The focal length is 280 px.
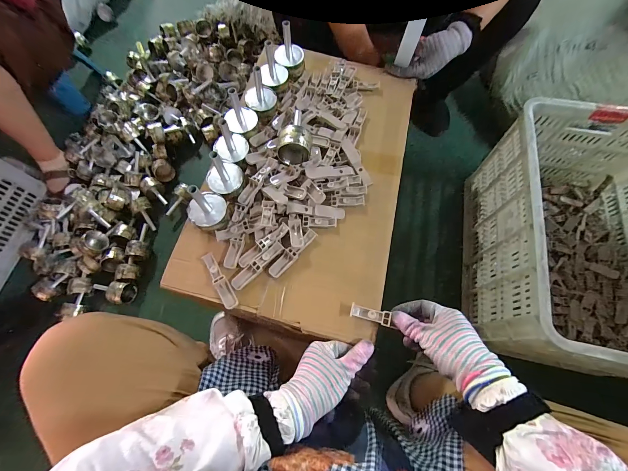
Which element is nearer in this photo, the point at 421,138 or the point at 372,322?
the point at 372,322

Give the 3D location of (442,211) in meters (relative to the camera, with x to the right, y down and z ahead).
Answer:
(0.393, -0.073, 0.858)

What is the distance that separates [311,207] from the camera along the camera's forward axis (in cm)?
48.7

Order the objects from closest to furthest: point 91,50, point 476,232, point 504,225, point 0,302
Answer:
point 504,225, point 476,232, point 0,302, point 91,50

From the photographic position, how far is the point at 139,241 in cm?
83.6

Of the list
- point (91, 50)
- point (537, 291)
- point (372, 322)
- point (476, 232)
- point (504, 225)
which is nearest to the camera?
point (372, 322)

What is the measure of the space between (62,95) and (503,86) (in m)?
1.527

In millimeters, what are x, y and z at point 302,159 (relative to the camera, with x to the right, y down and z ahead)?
(-21, -140, 518)

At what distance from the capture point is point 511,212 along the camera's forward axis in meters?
0.618

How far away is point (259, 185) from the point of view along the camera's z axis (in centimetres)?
49.7

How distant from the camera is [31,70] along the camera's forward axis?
843 mm

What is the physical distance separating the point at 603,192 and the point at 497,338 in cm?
55.2

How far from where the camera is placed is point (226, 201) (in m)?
0.474

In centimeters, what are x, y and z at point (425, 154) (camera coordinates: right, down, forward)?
(36.6, -26.6, 92.6)

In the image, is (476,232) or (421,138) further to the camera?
(421,138)

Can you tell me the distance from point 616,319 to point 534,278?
382 mm

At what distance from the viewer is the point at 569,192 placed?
79.7 cm

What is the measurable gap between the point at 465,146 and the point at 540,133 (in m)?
0.260

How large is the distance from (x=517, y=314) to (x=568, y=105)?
0.473 metres

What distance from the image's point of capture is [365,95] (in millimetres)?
590

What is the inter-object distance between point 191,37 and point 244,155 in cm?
82.9

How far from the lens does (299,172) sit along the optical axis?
1.614 feet

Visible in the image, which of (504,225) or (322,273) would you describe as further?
(504,225)
